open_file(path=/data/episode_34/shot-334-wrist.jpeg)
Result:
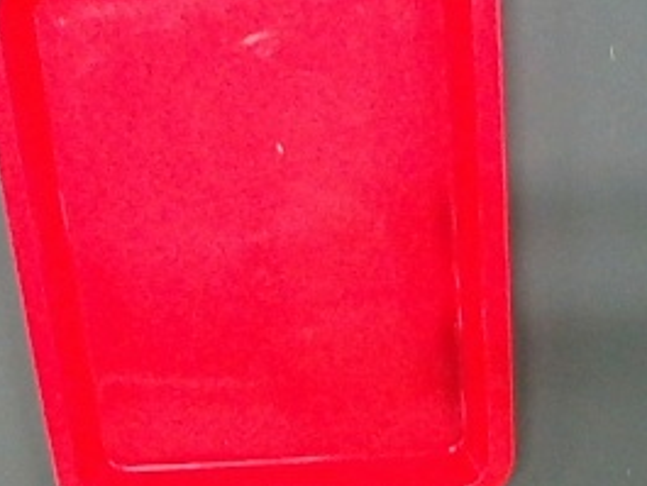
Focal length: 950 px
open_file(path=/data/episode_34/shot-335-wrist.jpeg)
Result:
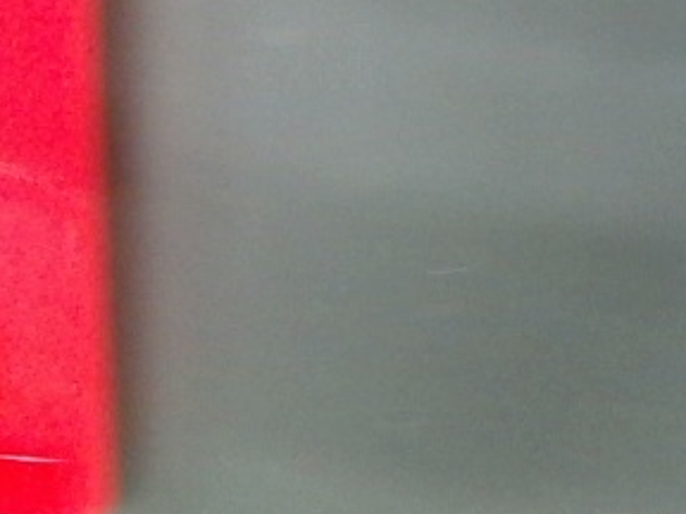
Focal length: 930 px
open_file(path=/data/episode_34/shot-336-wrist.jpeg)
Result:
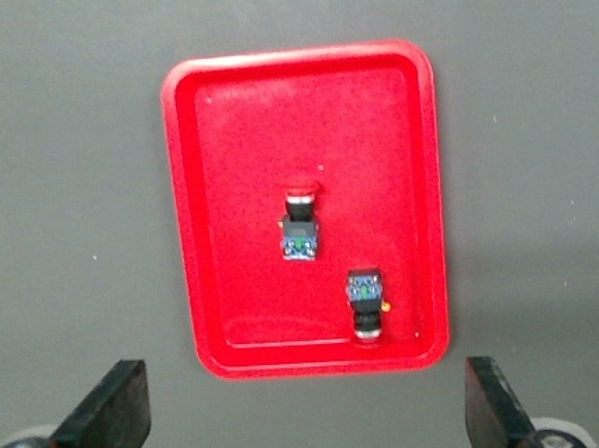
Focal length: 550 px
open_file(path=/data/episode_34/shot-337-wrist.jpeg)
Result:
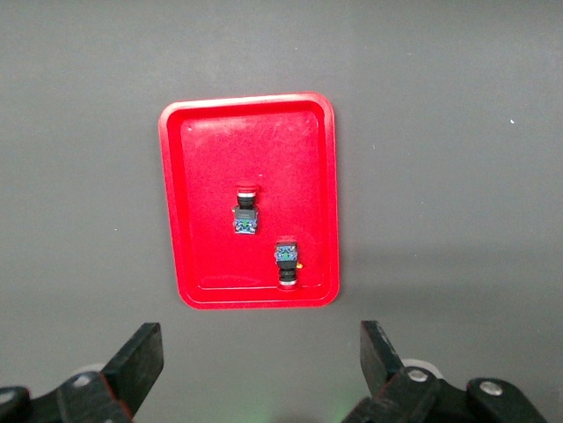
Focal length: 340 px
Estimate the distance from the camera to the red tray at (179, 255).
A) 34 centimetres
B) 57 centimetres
B
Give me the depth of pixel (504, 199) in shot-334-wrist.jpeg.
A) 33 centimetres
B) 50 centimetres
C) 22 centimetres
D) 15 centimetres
B
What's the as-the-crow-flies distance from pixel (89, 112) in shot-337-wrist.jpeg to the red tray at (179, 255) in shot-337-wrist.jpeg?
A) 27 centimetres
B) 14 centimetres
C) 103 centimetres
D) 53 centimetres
A
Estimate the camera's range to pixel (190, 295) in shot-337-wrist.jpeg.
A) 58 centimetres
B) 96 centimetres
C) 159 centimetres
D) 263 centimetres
A
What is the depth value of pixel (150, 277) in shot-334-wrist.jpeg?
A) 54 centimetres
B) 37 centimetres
A
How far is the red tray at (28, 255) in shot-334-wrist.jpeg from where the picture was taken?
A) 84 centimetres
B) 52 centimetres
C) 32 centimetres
B
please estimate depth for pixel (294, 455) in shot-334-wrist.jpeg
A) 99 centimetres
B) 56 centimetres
B
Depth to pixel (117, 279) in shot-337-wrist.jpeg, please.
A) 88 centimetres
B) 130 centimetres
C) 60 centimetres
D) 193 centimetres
C
